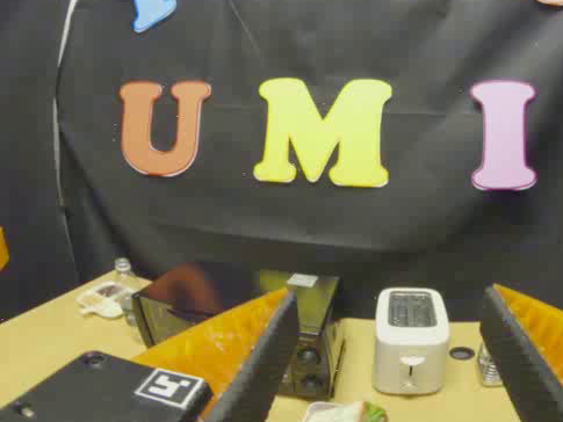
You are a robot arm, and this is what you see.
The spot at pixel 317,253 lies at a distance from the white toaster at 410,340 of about forty-five centimetres.
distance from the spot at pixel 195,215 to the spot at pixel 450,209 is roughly sixty-nine centimetres
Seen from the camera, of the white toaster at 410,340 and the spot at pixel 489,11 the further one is the spot at pixel 489,11.
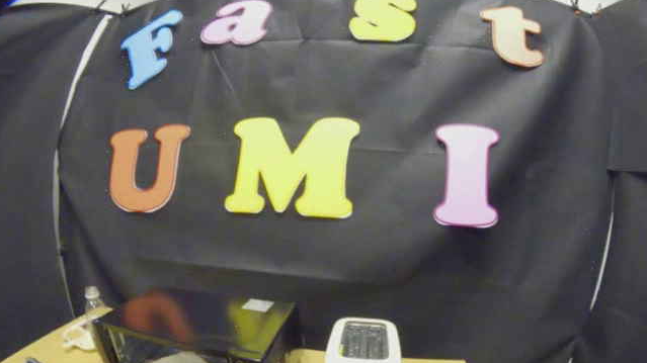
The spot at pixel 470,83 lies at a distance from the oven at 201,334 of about ninety-two centimetres.
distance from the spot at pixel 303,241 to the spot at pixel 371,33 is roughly seventy-two centimetres
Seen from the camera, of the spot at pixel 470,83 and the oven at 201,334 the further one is the spot at pixel 470,83.
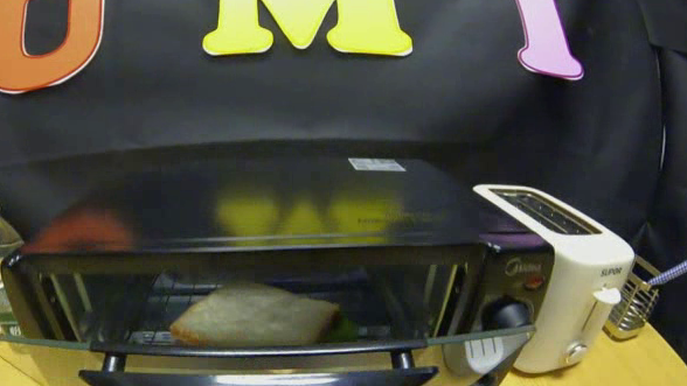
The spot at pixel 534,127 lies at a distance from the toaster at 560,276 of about forty-eight centimetres.
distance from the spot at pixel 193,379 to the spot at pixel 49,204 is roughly fifty-eight centimetres
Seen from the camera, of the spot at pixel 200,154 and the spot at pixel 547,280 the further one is the spot at pixel 200,154.
